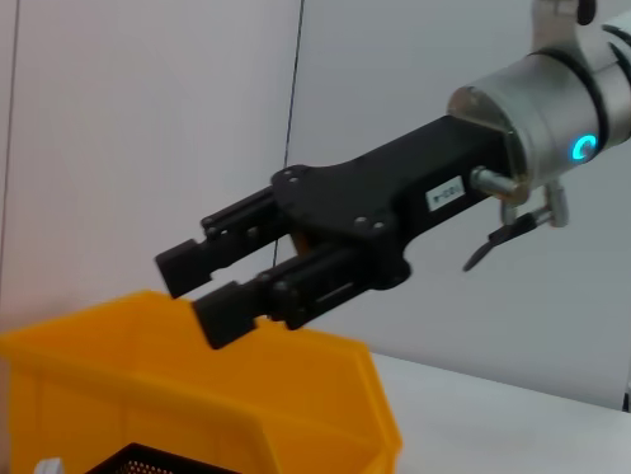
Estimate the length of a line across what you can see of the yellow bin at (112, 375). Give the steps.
True size ≈ 22.2 cm
Edges: (10, 383), (378, 383)
Apparent size = 378 - 10 = 368 px
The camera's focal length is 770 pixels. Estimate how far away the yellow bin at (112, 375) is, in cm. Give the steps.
Depth = focal length × true size / apparent size = 770 × 22.2 / 368 = 46.5 cm
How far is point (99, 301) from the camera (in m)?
0.605
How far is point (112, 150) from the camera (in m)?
0.593
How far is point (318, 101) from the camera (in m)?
0.862
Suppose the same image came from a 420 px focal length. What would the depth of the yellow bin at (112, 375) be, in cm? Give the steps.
Depth = focal length × true size / apparent size = 420 × 22.2 / 368 = 25.3 cm
